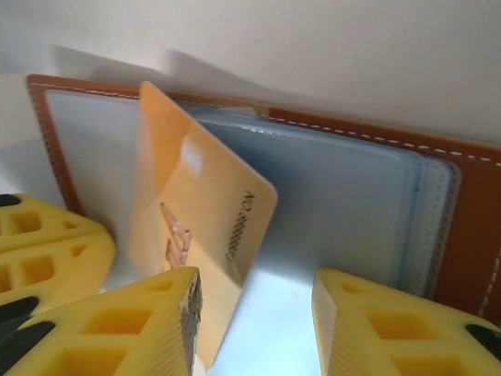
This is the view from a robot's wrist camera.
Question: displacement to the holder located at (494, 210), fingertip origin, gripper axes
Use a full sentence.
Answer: The end effector reaches the holder located at (494, 210) with its fingertips after moving 5 centimetres to the right, 3 centimetres up and 1 centimetre back.

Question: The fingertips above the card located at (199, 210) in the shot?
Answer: No.

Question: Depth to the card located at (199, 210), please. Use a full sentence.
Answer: The distance between the lens and the card located at (199, 210) is 10 centimetres.

